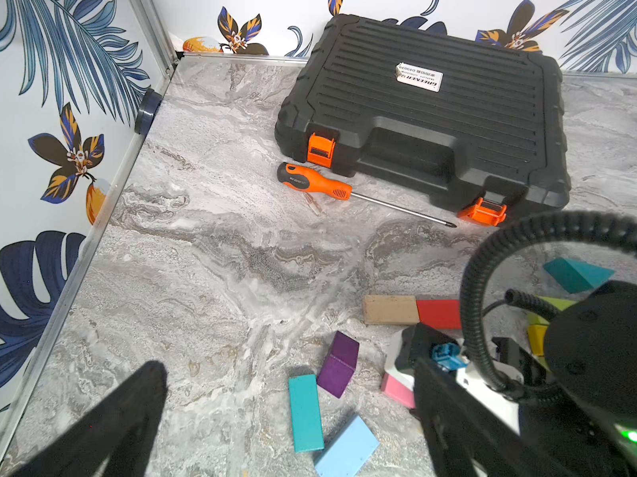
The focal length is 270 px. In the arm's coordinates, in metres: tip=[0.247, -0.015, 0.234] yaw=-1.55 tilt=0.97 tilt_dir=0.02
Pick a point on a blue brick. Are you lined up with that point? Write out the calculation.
Blue brick: at (352, 446)
Going straight down, the gripper lands at: (290, 381)
Offset right in the picture: about 0.060 m
Offset up in the picture: about -0.052 m
Picture right, in the arm's axes = (cos(yaw), sin(yaw)) = (cos(-1.55), sin(-1.55)) = (0.021, -1.000)
Picture up, in the arm's axes = (-sin(yaw), cos(yaw)) = (1.000, 0.021)
Move = offset right * picture right + offset up * picture up = 0.060 * (0.021, -1.000) + (-0.052) * (1.000, 0.021) = (-0.051, -0.061) m
New position = tip + move = (0.247, -0.015) + (-0.051, -0.061) = (0.196, -0.076) m
Distance to move = sqrt((-0.051)^2 + (-0.061)^2) = 0.080 m
Lined up (within 0.02 m)? 0.080 >= 0.02, so no
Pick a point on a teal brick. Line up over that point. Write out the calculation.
Teal brick: at (302, 386)
Going straight down, the gripper lands at: (290, 381)
Offset right in the picture: about 0.012 m
Offset up in the picture: about -0.004 m
Picture right, in the arm's axes = (cos(yaw), sin(yaw)) = (cos(-1.55), sin(-1.55)) = (0.021, -1.000)
Picture up, in the arm's axes = (-sin(yaw), cos(yaw)) = (1.000, 0.021)
Move = offset right * picture right + offset up * picture up = 0.012 * (0.021, -1.000) + (-0.004) * (1.000, 0.021) = (-0.004, -0.012) m
New position = tip + move = (0.247, -0.015) + (-0.004, -0.012) = (0.243, -0.027) m
Distance to move = sqrt((-0.004)^2 + (-0.012)^2) = 0.013 m
Lined up before moving (within 0.02 m)? 0.013 < 0.02, so yes
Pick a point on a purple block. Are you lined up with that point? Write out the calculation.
Purple block: at (339, 366)
Going straight down, the gripper lands at: (290, 381)
Offset right in the picture: about 0.051 m
Offset up in the picture: about 0.012 m
Picture right, in the arm's axes = (cos(yaw), sin(yaw)) = (cos(-1.55), sin(-1.55)) = (0.021, -1.000)
Picture up, in the arm's axes = (-sin(yaw), cos(yaw)) = (1.000, 0.021)
Move = offset right * picture right + offset up * picture up = 0.051 * (0.021, -1.000) + 0.012 * (1.000, 0.021) = (0.013, -0.051) m
New position = tip + move = (0.247, -0.015) + (0.013, -0.051) = (0.260, -0.066) m
Distance to move = sqrt(0.013^2 + (-0.051)^2) = 0.053 m
Lined up (within 0.02 m)? 0.053 >= 0.02, so no
